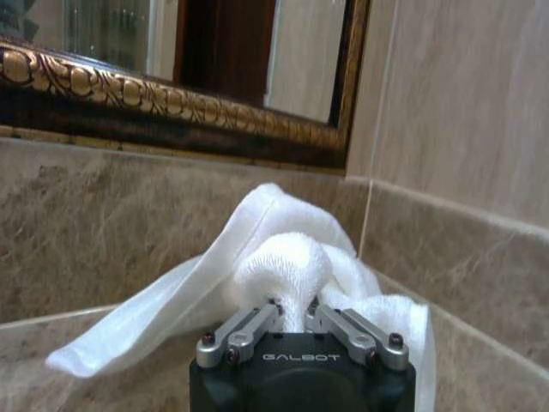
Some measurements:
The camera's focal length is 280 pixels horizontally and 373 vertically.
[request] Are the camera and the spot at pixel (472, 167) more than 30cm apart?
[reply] Yes.
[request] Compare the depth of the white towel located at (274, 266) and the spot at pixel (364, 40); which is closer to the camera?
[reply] white towel located at (274, 266)
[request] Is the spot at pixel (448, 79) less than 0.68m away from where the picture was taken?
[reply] Yes.
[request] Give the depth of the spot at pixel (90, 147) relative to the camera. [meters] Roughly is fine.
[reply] 0.24
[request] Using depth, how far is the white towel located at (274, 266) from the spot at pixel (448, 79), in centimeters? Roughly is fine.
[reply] 39
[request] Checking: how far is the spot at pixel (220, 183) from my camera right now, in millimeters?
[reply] 315
